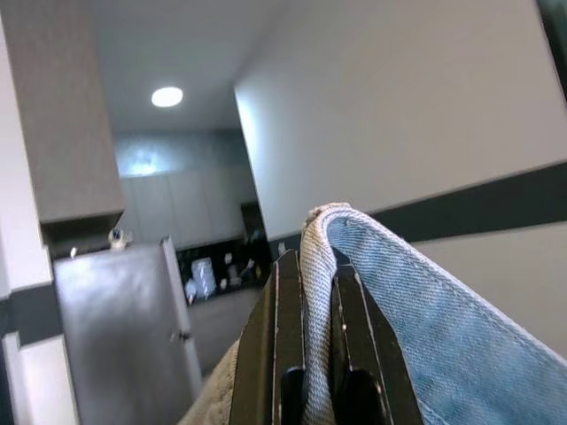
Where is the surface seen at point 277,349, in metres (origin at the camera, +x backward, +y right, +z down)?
(-0.067, -0.002, 0.025)

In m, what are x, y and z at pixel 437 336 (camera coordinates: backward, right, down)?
(-0.116, 0.048, 0.040)

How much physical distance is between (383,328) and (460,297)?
0.052 metres

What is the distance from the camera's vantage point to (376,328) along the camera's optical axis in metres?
0.074

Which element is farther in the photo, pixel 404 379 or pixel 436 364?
pixel 436 364

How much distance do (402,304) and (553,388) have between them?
57 mm

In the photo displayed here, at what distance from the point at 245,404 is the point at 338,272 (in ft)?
0.120

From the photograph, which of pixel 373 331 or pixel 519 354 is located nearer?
pixel 373 331

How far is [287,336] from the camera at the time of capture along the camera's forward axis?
2.72 inches

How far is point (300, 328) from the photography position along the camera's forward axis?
0.232 ft

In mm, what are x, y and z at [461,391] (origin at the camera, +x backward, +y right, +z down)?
(-121, 58, 60)

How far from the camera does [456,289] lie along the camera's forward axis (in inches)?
4.49

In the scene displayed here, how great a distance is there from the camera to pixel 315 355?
0.250 feet

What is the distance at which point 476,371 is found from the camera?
11.8cm

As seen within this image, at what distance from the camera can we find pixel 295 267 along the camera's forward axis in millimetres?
83

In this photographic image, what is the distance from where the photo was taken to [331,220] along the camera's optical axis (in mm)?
100

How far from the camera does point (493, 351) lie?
0.381ft

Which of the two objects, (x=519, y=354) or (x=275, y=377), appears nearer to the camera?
(x=275, y=377)

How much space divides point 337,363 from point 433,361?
2.53 inches

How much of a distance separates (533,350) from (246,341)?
3.94 inches
